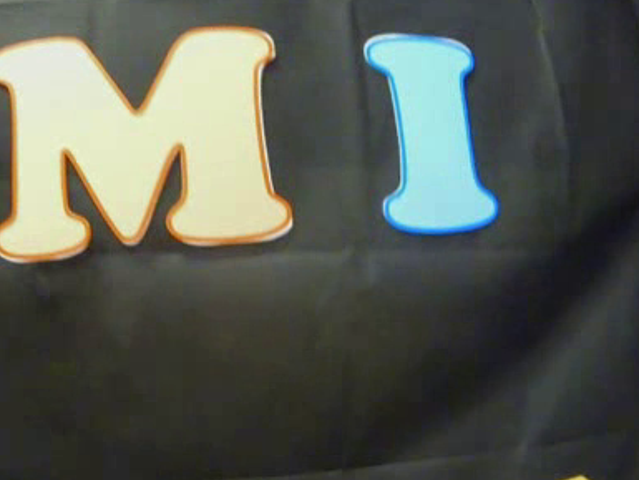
**Depth of the black cloth wall @ (176,382) from the viewer? Give it in mm.**
631 mm

**What's the z-distance of the spot at (219,103) from the camera? Give it in mm.**
633 mm

**How far would I have to move to get from the black cloth wall @ (176,382) to the spot at (336,431) in a straight line? Give it in mm.**
228 mm

**Is the spot at (63,249) in excess of 400 mm from the lens?**
yes

**From the spot at (573,243), how far is the spot at (253,138)? Give it in mm.**
482 mm

**farther from camera: the spot at (573,243) or the spot at (253,138)?**
the spot at (573,243)

**Say how far the spot at (352,153) is from the spot at (219,103). Give it in mm.**
172 mm

